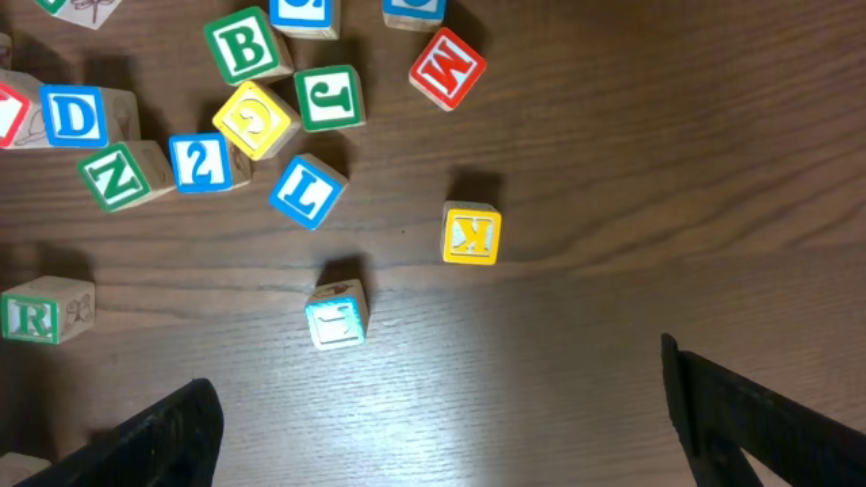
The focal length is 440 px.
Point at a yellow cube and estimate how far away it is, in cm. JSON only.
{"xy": [257, 119], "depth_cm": 22.5}
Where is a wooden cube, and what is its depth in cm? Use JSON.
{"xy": [49, 306], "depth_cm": 24.4}
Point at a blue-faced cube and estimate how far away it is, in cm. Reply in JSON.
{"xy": [338, 313], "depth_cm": 25.3}
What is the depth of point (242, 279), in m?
0.277
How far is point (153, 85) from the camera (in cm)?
24.7
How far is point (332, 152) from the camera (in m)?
0.261
